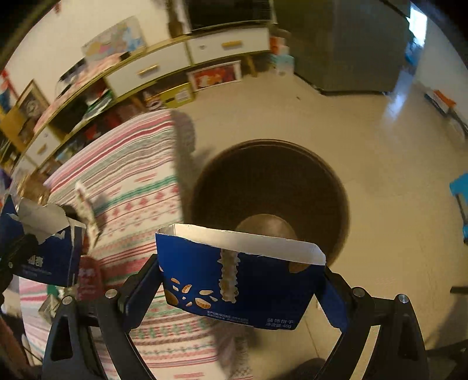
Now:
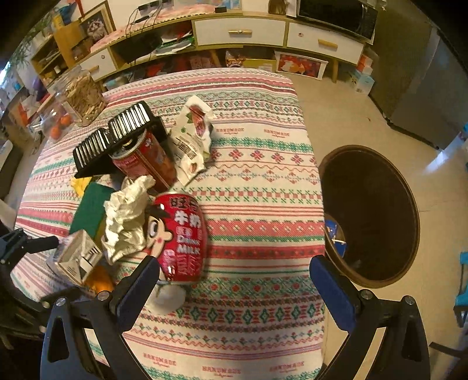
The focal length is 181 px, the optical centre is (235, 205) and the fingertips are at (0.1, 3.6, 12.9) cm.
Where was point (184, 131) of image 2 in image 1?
[82, 208]
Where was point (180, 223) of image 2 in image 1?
[81, 276]
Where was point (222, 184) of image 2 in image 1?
[110, 239]
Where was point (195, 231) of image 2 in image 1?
[91, 279]
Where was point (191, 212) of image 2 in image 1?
[87, 267]
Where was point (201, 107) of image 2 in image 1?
[81, 190]
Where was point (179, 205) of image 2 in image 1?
[80, 265]
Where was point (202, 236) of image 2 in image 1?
[98, 281]
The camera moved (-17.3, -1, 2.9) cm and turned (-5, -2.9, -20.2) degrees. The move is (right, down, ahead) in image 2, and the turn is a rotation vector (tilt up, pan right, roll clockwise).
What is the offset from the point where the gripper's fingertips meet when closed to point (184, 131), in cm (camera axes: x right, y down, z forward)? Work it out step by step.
In image 1: (82, 208)
Lens distortion: too large to triangulate
Depth by eye: about 21.4 cm
Right of the camera: about -6.6 cm
Down from the camera: about -9.7 cm
From the fingertips = (right, down, depth) - fingertips = (-6.6, -9.7, 21.4) - (0.1, 3.6, 12.9) = (-6.7, -13.3, 8.5) cm
Would closing now pinch that exact spot? no
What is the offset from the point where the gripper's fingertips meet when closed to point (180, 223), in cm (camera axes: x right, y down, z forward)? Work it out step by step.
In image 1: (81, 276)
Lens distortion: too large to triangulate
Depth by eye: about 15.1 cm
Right of the camera: about -4.8 cm
Down from the camera: about 1.6 cm
From the fingertips = (right, down, depth) - fingertips = (-4.8, 1.6, 15.1) - (0.1, 3.6, 12.9) = (-4.9, -2.0, 2.2) cm
Would closing now pinch that exact spot? no
